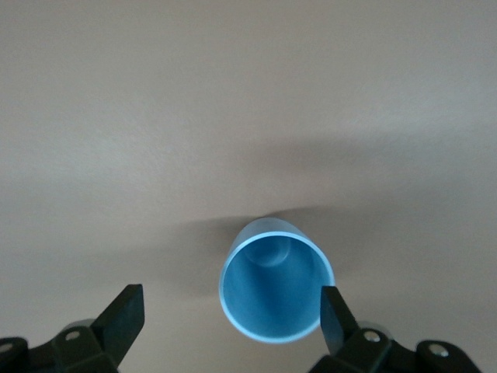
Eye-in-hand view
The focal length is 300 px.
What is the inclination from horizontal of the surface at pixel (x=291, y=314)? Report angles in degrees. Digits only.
81
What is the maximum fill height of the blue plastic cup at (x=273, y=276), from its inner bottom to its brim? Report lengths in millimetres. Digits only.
100
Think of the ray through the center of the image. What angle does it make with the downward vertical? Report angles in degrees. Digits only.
6
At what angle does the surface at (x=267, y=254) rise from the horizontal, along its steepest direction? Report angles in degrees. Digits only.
2
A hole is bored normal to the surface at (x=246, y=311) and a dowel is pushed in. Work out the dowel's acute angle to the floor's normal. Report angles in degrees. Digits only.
86
